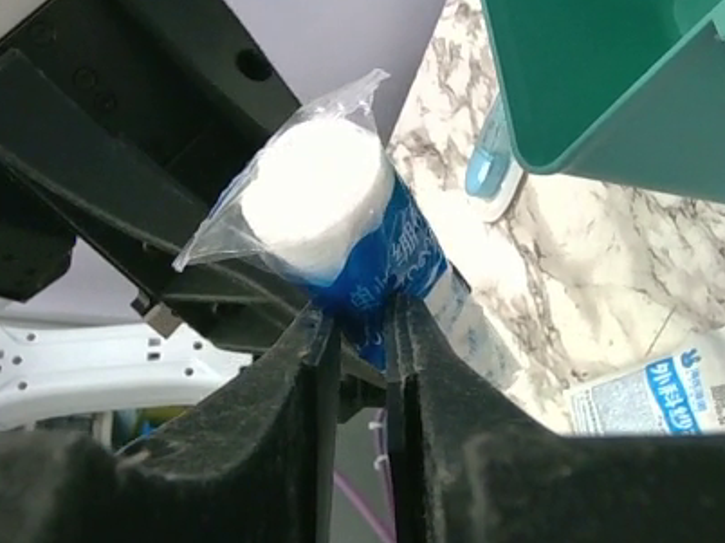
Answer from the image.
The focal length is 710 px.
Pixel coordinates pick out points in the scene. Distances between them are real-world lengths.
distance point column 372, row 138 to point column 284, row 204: 20 millimetres.
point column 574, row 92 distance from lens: 296 millimetres.
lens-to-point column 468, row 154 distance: 556 millimetres.
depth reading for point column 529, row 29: 306 millimetres.
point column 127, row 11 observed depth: 187 millimetres.
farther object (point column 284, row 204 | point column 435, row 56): Point column 435, row 56.
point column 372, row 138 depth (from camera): 126 millimetres.
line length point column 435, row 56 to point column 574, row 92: 357 millimetres.
